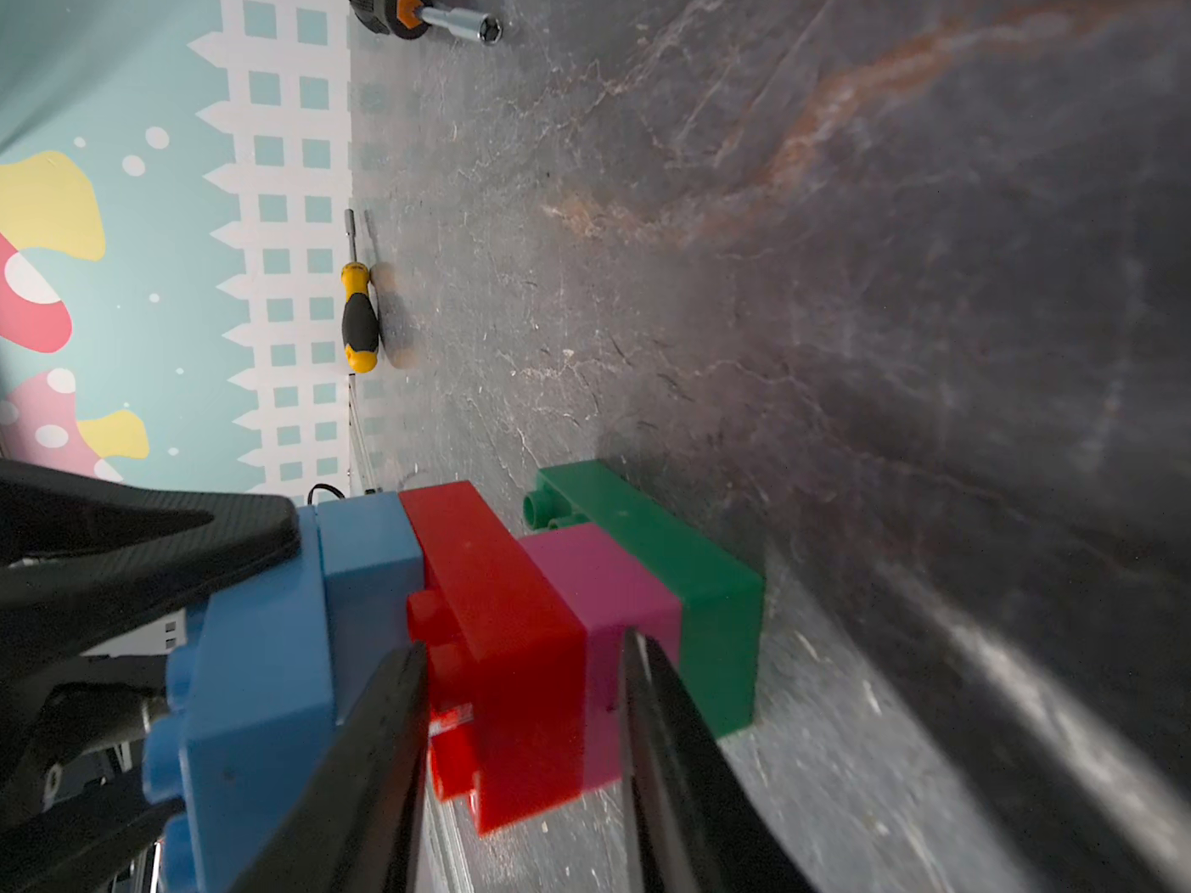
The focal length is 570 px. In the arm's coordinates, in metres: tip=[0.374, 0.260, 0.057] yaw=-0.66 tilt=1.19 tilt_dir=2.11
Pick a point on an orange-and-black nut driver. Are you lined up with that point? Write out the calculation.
Orange-and-black nut driver: at (401, 7)
Going straight down, the gripper lands at: (520, 695)
Offset right in the picture ~ -0.217 m
Offset up in the picture ~ 0.193 m
Picture right, in the arm's axes = (cos(yaw), sin(yaw)) = (cos(-0.66), sin(-0.66)) = (0.790, -0.613)
Picture up, in the arm's axes = (-sin(yaw), cos(yaw)) = (0.613, 0.790)
Move = offset right * picture right + offset up * picture up = -0.217 * (0.790, -0.613) + 0.193 * (0.613, 0.790) = (-0.053, 0.285) m
Target = tip + move = (0.374, 0.260) + (-0.053, 0.285) = (0.321, 0.545) m
Length of the move = sqrt((-0.053)**2 + 0.285**2) = 0.290 m
Lined up (within 0.02 m)? 0.290 >= 0.02, so no
